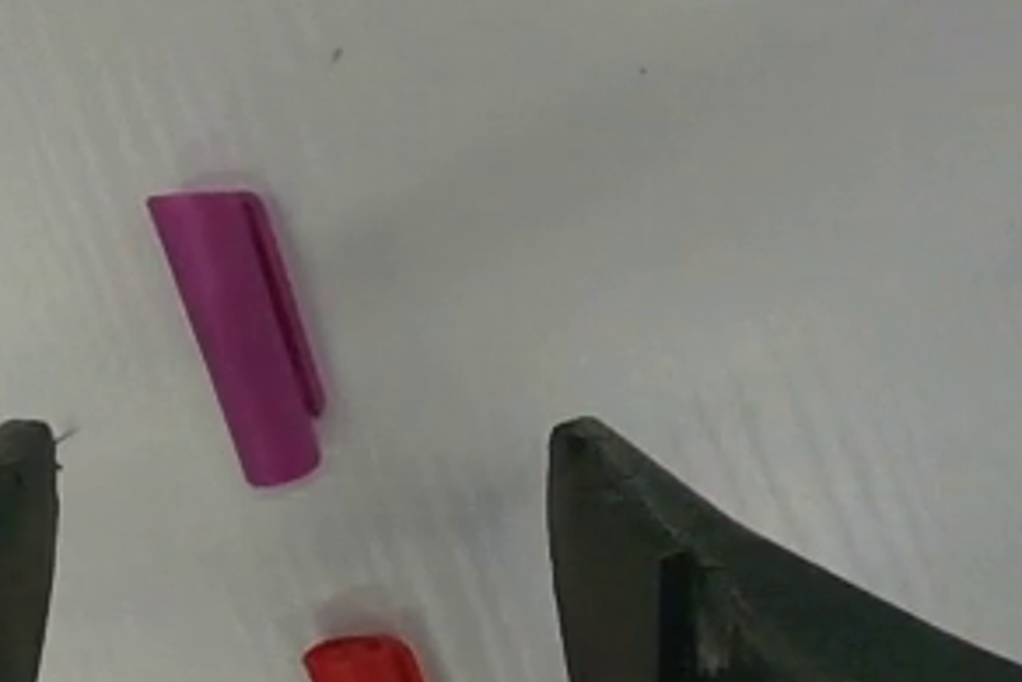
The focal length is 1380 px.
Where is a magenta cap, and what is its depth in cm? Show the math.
Position in the image: (222, 243)
Edges: (202, 194), (303, 473)
Apparent span = √((303 - 202)² + (473 - 194)²) = 297 px
Real span ≈ 4.0 cm
Distance = focal length · real span / apparent span = 1380 · 4.0 / 297 = 18.6 cm
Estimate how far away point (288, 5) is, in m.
0.184
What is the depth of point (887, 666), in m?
0.081
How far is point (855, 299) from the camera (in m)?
0.188
